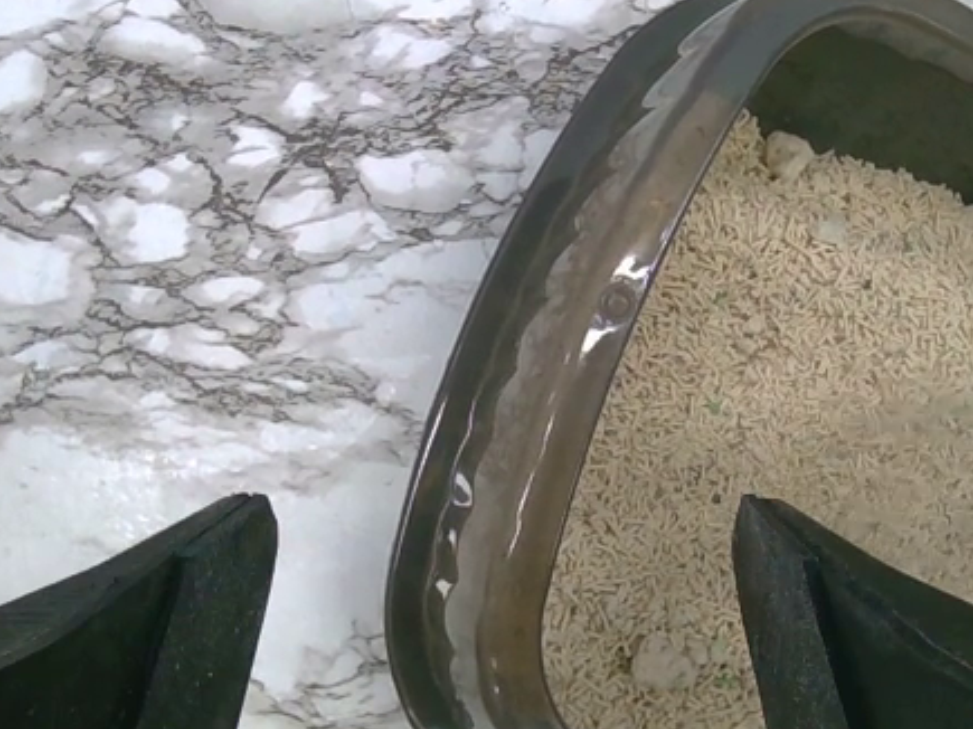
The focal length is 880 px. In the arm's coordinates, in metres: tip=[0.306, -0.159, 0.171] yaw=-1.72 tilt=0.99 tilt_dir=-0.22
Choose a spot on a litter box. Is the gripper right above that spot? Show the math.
Litter box: pixel (851, 59)
Spot straight below the gripper: (488, 514)
Gap right in the picture ≈ 0.098 m
Gap up in the picture ≈ 0.122 m
Picture right, in the arm's axes = (cos(yaw), sin(yaw)) = (cos(-1.72), sin(-1.72)) = (-0.149, -0.989)
Picture up, in the arm's axes = (-sin(yaw), cos(yaw)) = (0.989, -0.149)
Move = gap right × picture right + gap up × picture up = 0.098 × (-0.149, -0.989) + 0.122 × (0.989, -0.149) = (0.106, -0.115) m
Target = tip + move = (0.306, -0.159) + (0.106, -0.115) = (0.412, -0.274) m
Length of the move = √(0.106² + (-0.115)²) = 0.156 m
Lined up (within 0.02 m)? 0.156 ≥ 0.02, so no
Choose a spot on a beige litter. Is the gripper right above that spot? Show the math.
Beige litter: pixel (860, 349)
Spot straight below the gripper: (488, 514)
Gap right in the picture ≈ 0.135 m
Gap up in the picture ≈ 0.057 m
Picture right, in the arm's axes = (cos(yaw), sin(yaw)) = (cos(-1.72), sin(-1.72)) = (-0.149, -0.989)
Picture up, in the arm's axes = (-sin(yaw), cos(yaw)) = (0.989, -0.149)
Move = gap right × picture right + gap up × picture up = 0.135 × (-0.149, -0.989) + 0.057 × (0.989, -0.149) = (0.036, -0.142) m
Target = tip + move = (0.306, -0.159) + (0.036, -0.142) = (0.342, -0.301) m
Length of the move = √(0.036² + (-0.142)²) = 0.146 m
Lined up (within 0.02 m)? 0.146 ≥ 0.02, so no
